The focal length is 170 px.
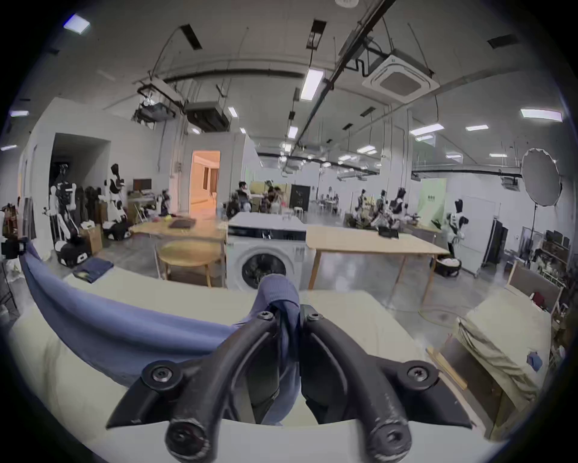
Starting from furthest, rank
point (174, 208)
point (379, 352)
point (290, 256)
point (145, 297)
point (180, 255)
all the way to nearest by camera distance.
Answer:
point (174, 208) → point (180, 255) → point (290, 256) → point (145, 297) → point (379, 352)

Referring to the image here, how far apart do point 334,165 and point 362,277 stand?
6.02 m

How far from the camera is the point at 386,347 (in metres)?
0.52

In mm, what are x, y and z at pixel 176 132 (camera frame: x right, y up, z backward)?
(-3818, 3352, -4357)

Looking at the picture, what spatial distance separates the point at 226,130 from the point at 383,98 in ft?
19.21

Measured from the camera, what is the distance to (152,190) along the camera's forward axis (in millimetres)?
4462

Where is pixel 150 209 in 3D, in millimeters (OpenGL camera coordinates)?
(-3123, 502, -3014)

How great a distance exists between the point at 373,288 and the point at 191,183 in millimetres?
6493

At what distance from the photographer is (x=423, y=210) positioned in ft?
12.33

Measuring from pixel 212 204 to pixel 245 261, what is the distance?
5493 mm

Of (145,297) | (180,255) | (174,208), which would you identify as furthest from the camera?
(174,208)

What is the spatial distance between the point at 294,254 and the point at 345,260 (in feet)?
6.84

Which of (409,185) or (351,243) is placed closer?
(351,243)

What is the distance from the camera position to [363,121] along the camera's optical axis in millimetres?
6443

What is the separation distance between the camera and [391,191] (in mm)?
5424

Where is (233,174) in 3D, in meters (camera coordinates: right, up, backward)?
(-1.946, 1.992, -5.623)

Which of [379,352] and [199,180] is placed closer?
[379,352]

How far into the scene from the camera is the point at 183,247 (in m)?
1.63

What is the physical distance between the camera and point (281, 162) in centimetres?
721.9

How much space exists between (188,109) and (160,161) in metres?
2.05

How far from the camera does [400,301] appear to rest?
1766mm

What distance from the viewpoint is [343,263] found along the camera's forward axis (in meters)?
2.92
